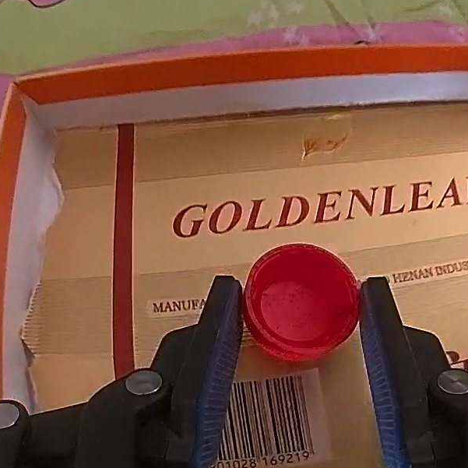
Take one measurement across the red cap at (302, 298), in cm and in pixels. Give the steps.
Actual size ≈ 3.2 cm
Endpoints: (302, 243), (302, 364)
Apparent size = 364 - 243 = 121 px
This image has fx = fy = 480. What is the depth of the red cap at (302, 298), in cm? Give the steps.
Depth = focal length × actual size / apparent size = 480 × 3.2 / 121 = 12.7 cm
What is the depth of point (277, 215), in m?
0.16
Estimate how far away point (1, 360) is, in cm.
10.9
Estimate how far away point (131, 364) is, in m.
0.13
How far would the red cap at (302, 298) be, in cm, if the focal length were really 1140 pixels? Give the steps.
Depth = focal length × actual size / apparent size = 1140 × 3.2 / 121 = 30.1 cm
